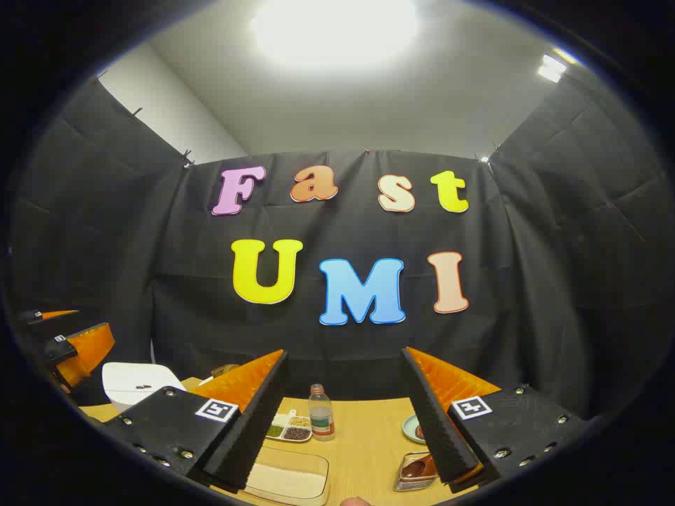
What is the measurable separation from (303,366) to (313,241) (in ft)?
2.009

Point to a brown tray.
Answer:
[415,471]

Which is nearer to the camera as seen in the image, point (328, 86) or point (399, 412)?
point (399, 412)

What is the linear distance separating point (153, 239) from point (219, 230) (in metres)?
0.388

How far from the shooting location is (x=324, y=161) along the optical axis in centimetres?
114.2

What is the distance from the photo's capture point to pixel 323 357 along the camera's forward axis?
32.55 inches

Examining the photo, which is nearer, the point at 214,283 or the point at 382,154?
the point at 214,283

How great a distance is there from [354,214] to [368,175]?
0.284 meters

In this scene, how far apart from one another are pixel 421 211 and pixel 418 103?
1570 mm

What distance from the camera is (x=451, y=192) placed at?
1.045 metres

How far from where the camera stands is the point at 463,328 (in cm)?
80.2

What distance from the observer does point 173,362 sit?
2.438ft

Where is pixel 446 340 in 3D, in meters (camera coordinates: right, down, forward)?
(0.453, 0.412, 0.797)

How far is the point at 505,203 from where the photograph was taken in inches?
36.36

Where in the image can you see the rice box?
[290, 481]

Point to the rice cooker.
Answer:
(135, 383)

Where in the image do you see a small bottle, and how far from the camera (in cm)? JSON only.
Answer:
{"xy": [320, 412], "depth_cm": 41.2}

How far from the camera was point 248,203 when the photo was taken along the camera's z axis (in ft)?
3.393

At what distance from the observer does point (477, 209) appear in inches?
39.28

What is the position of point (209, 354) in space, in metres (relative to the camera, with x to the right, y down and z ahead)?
(-0.579, 0.514, 0.803)

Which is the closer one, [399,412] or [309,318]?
[399,412]

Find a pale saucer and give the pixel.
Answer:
(413, 427)
